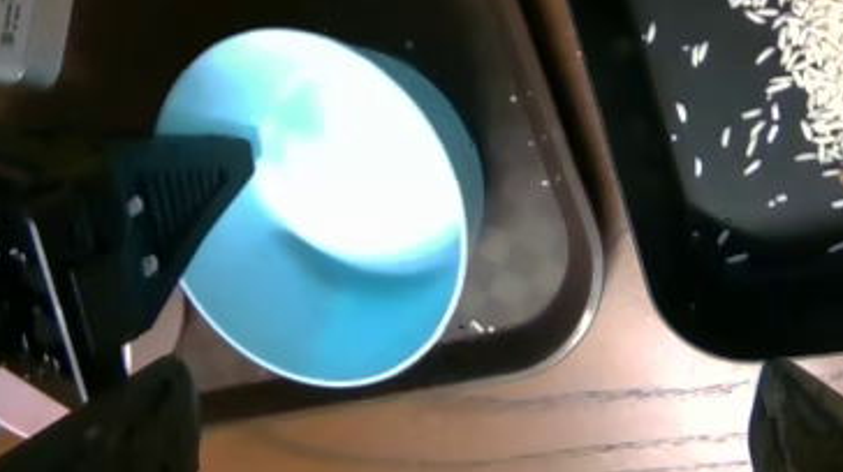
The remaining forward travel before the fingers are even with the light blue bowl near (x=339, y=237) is 0.172 metres.
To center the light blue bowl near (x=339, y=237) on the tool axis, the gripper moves 0.049 metres to the left and 0.077 metres down.
